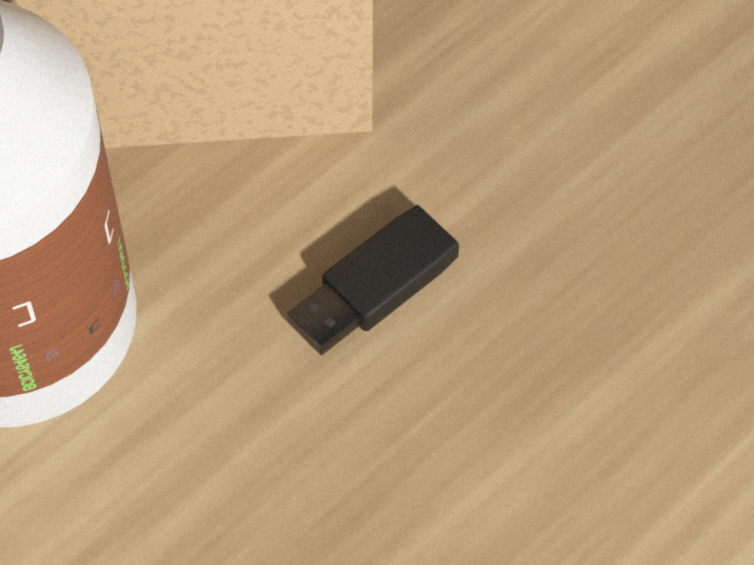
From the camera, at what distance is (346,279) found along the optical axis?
442mm

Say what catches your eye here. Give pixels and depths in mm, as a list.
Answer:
- USB stick (375,279): 442 mm

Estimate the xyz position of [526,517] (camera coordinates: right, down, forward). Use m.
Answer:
(0.032, 0.051, 0.422)

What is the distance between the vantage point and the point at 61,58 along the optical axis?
1.225 feet

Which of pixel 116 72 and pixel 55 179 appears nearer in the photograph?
pixel 55 179

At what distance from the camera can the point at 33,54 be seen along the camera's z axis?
0.365m

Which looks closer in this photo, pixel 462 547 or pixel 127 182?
pixel 462 547

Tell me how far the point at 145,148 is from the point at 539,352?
10.8cm

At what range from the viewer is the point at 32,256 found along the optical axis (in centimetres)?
37.7

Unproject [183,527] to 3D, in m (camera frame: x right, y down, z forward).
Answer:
(-0.042, 0.053, 0.421)

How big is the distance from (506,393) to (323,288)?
0.048 meters

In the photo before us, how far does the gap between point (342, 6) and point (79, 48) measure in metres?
0.060

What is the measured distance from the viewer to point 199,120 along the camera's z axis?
46.2 cm

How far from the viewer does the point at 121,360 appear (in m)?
0.440

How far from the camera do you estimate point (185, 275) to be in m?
0.452

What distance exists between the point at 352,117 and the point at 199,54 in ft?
0.148

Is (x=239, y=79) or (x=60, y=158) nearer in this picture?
(x=60, y=158)

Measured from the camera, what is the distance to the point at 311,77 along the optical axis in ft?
1.479
